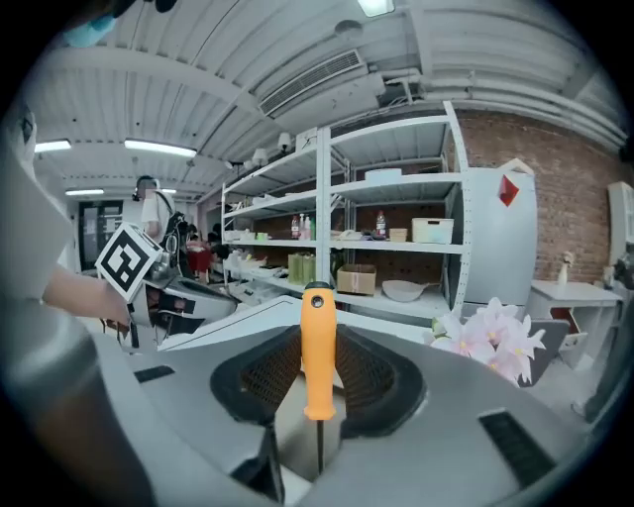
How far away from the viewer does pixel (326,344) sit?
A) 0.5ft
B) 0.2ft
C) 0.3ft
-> C)
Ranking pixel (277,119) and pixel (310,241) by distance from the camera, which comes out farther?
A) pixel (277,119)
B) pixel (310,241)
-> A)
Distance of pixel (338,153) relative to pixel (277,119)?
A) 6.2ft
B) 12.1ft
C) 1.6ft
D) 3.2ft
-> D)
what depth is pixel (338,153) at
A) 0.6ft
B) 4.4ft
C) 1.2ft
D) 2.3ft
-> B)
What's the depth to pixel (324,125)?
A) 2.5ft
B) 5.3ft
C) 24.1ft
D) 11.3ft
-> B)
